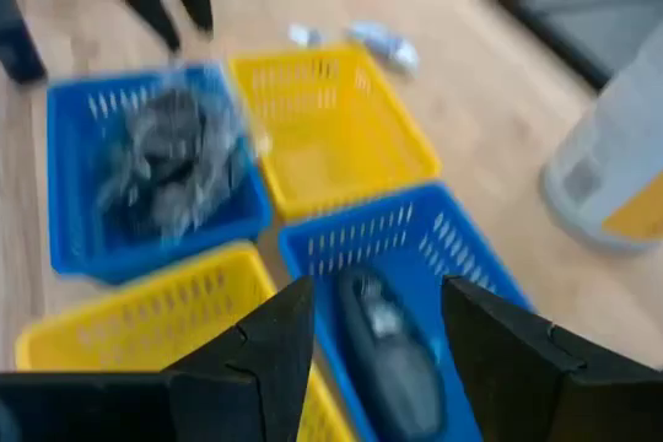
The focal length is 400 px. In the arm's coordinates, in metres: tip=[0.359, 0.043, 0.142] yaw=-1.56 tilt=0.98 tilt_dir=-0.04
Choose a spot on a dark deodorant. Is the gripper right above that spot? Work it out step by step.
Dark deodorant: pixel (387, 350)
Going straight down, the gripper lands at: (347, 374)
Gap right in the image ≈ 0.022 m
Gap up in the image ≈ 0.017 m
Image right, in the arm's axes = (cos(yaw), sin(yaw)) = (cos(-1.56), sin(-1.56)) = (0.011, -1.000)
Image up, in the arm's axes = (-sin(yaw), cos(yaw)) = (1.000, 0.011)
Move = gap right · image right + gap up · image up = 0.022 · (0.011, -1.000) + 0.017 · (1.000, 0.011) = (0.017, -0.022) m
New position = tip + move = (0.359, 0.043) + (0.017, -0.022) = (0.376, 0.021) m
Distance to move = √(0.017² + (-0.022)²) = 0.028 m
Lined up (within 0.02 m)? 0.028 ≥ 0.02, so no
